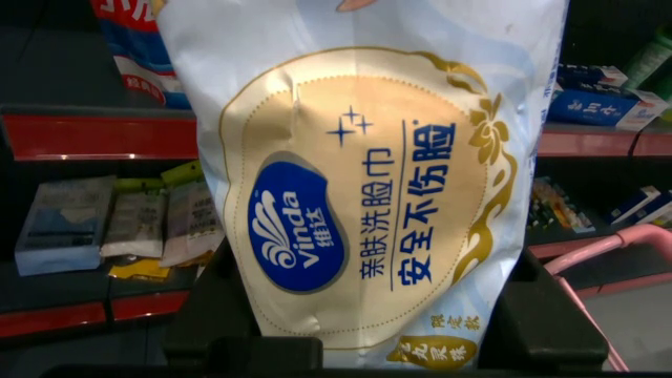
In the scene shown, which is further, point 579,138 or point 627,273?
point 627,273

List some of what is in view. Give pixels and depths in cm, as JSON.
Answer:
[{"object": "pink cart", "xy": [636, 235], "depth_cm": 49.8}]

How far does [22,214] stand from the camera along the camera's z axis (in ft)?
2.104

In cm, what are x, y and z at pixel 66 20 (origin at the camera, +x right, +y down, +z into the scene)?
(-30.6, -19.7, 40.1)

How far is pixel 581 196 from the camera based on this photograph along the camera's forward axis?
103.9 centimetres

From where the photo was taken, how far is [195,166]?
0.707 m

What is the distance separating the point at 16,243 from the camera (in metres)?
0.578

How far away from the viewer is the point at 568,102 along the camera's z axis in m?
0.508

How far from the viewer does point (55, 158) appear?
0.315 m

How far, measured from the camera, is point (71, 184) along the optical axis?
0.660 metres

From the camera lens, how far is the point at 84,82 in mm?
338

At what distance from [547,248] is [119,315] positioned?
3.264 feet

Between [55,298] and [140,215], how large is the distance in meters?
0.184

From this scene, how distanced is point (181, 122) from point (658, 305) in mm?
2099

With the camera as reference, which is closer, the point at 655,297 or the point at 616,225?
the point at 616,225

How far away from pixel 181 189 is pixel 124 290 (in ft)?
0.683

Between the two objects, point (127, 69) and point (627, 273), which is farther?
point (627, 273)

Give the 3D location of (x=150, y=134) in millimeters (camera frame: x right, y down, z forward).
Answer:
(-173, -53, 331)
